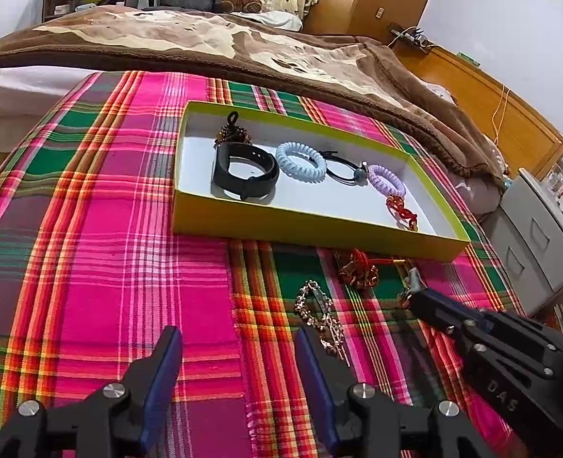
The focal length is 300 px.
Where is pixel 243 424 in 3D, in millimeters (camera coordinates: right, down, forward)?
(-15, 92, 119)

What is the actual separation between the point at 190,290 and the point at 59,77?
520mm

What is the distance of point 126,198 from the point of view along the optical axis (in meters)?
0.190

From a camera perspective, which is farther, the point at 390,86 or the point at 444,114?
the point at 390,86

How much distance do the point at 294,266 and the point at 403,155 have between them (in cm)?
24.8

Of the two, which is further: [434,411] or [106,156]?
[106,156]

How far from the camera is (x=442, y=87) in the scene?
140.2 centimetres

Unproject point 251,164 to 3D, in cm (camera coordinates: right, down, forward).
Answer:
(-2.6, -5.9, 26.6)

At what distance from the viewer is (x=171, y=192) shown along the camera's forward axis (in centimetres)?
21.2

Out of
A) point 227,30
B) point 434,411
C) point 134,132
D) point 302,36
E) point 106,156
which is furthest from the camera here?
point 302,36

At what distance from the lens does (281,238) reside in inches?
8.11

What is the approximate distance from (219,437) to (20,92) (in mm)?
603

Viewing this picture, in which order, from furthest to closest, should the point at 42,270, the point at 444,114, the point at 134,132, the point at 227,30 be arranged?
the point at 227,30 → the point at 444,114 → the point at 134,132 → the point at 42,270

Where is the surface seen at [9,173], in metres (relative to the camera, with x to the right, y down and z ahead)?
(-0.212, -0.052, 0.162)

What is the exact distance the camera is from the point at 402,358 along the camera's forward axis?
0.179m

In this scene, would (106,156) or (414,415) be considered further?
(106,156)

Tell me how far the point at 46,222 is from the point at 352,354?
0.702 ft

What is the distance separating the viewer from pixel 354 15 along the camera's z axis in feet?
5.341

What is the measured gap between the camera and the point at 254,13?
6.527 ft

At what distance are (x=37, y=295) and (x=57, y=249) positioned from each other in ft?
0.109

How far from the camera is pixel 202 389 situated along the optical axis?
12.4 cm

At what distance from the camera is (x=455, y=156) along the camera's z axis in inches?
29.78

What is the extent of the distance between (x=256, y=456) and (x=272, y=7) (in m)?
2.774
